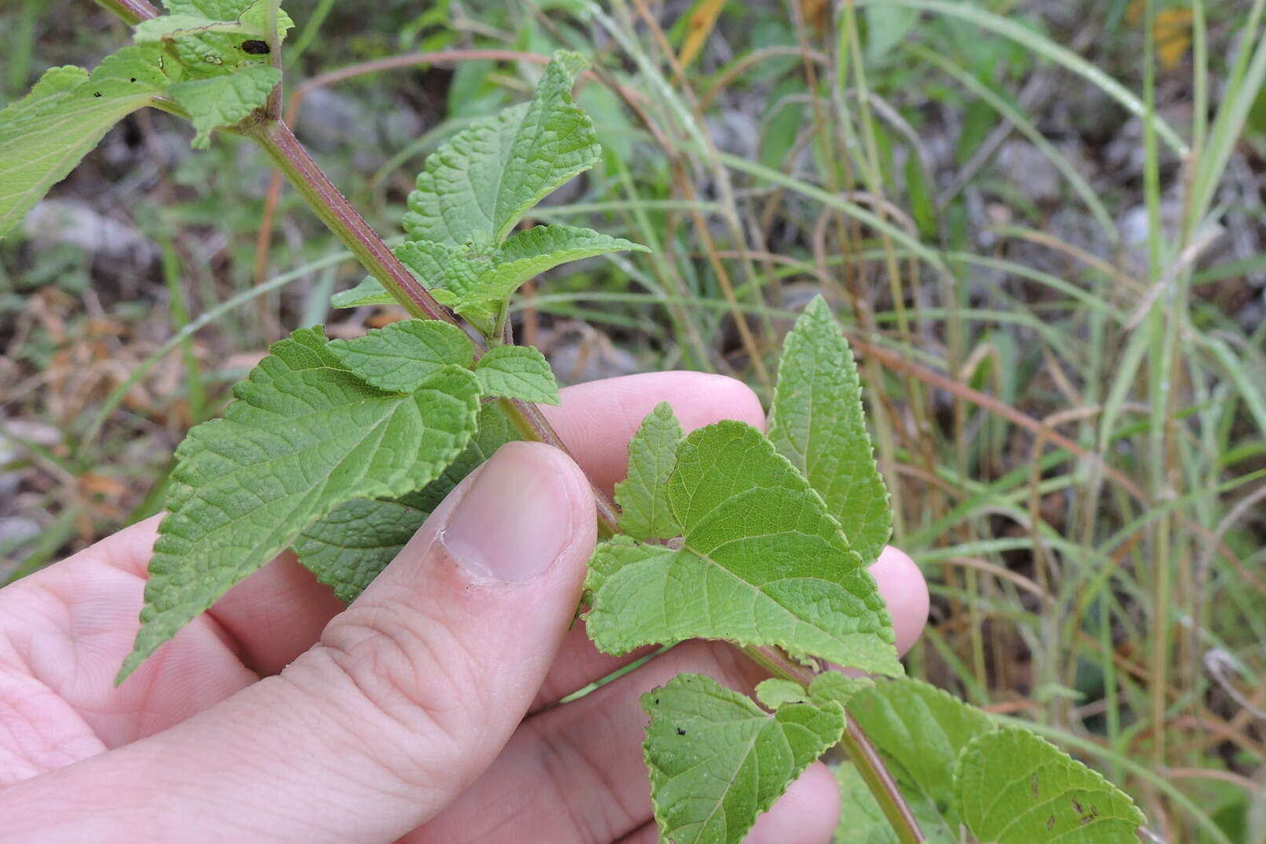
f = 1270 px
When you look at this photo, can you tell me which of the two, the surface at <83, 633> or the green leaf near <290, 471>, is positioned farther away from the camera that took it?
the surface at <83, 633>
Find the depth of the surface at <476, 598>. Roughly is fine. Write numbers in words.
fifteen centimetres
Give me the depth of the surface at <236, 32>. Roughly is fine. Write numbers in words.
twelve centimetres
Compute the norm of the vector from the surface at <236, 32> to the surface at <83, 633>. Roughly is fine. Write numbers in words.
ten centimetres
